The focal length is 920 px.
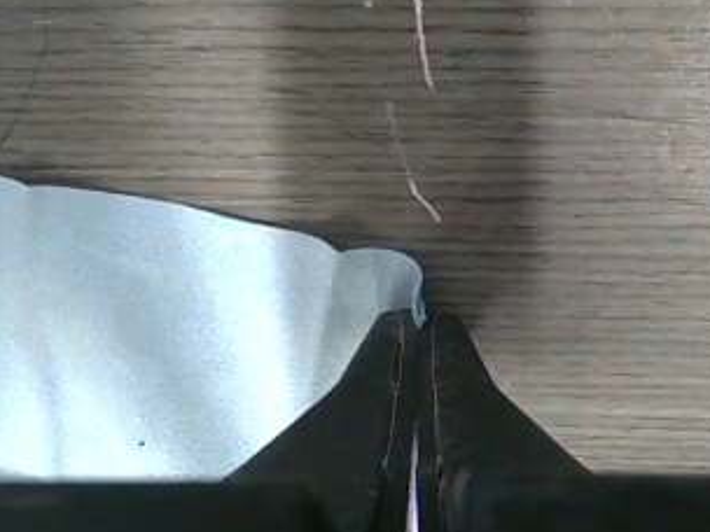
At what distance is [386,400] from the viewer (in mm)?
104

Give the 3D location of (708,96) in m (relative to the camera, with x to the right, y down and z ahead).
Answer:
(0.050, -0.024, 0.124)

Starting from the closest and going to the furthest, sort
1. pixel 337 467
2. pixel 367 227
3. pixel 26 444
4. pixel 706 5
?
1. pixel 337 467
2. pixel 706 5
3. pixel 367 227
4. pixel 26 444

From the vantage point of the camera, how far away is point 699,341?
0.145m

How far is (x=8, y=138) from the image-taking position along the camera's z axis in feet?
0.477

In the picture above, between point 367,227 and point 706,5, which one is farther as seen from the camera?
point 367,227

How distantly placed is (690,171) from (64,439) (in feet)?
0.390

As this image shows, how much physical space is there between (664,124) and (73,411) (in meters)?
0.113

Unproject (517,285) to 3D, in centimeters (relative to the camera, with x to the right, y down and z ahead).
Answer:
(2.6, 0.3, 14.4)

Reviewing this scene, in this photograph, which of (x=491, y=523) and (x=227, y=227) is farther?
(x=227, y=227)

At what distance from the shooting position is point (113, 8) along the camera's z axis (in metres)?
0.132

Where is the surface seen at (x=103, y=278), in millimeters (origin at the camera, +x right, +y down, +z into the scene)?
(-41, 2, 155)

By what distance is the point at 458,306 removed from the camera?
0.486ft

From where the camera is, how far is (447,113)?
0.432ft

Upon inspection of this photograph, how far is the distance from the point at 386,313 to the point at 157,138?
44 mm

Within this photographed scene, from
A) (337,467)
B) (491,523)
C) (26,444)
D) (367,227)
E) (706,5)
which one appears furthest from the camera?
(26,444)

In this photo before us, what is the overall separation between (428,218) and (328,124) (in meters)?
0.021

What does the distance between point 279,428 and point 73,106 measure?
0.064m

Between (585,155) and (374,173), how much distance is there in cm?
3.1

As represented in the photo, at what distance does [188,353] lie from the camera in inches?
6.27

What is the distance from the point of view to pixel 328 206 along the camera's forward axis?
0.468 feet

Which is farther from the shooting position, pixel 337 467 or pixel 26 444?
pixel 26 444

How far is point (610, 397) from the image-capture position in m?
0.153
